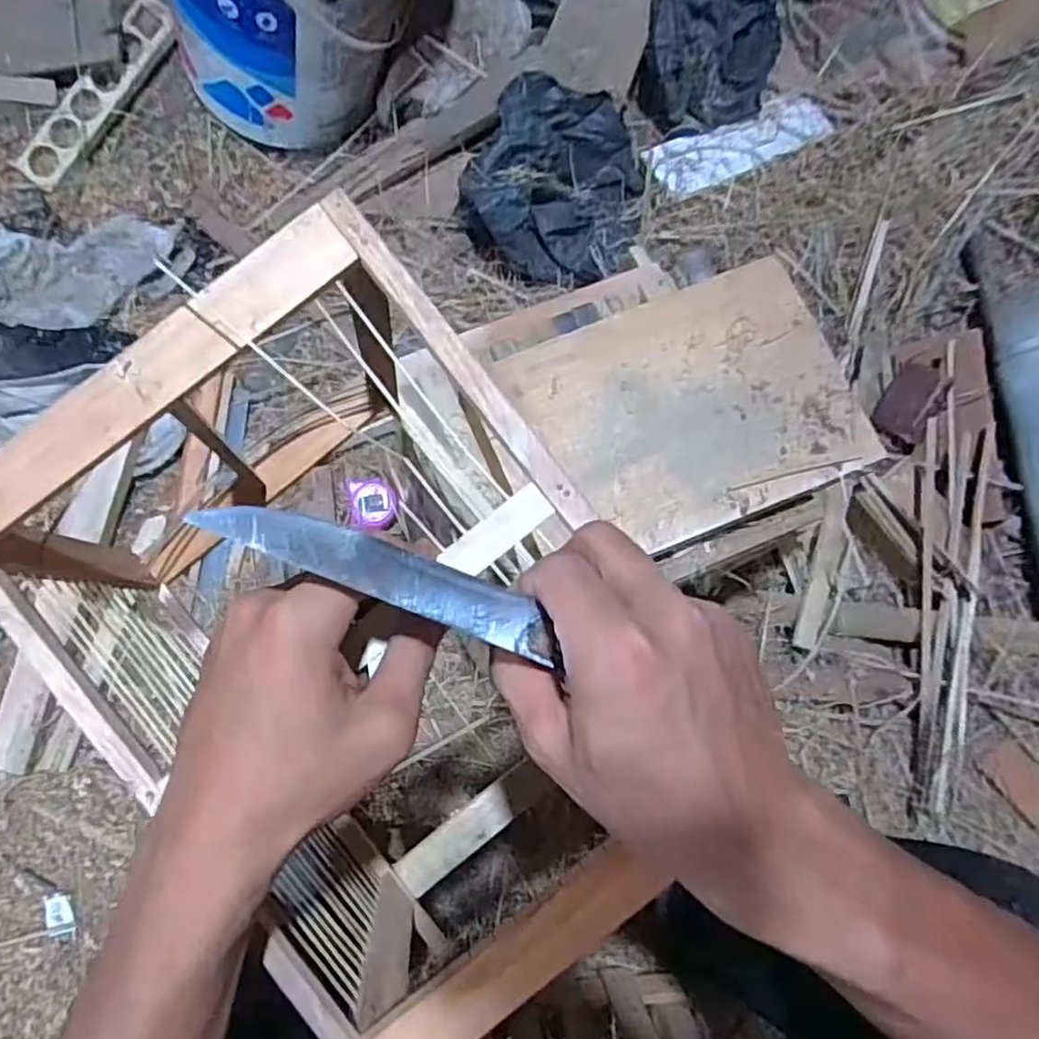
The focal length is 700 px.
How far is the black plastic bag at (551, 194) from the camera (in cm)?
85.0
